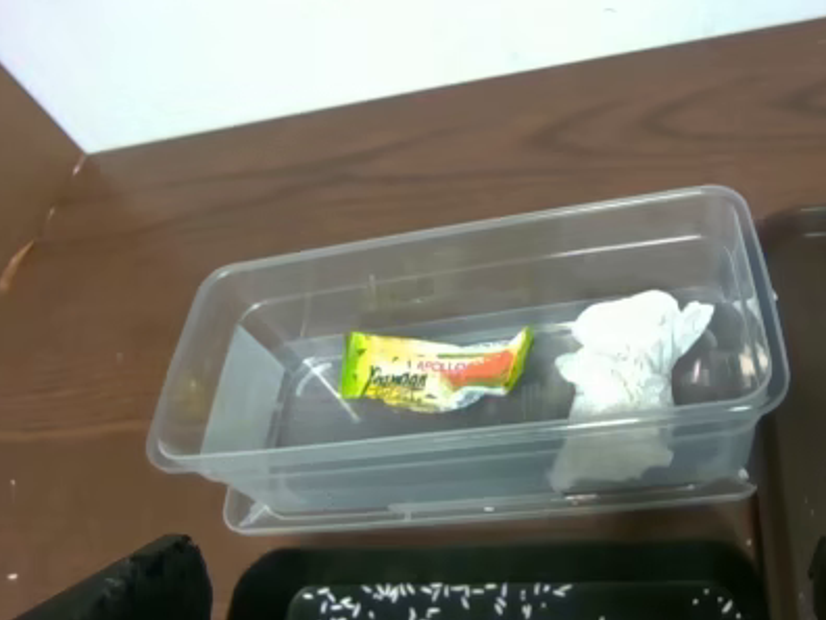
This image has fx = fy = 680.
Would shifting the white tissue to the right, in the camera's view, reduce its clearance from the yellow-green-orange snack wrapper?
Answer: No.
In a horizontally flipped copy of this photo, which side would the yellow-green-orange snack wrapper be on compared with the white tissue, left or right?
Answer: Right.
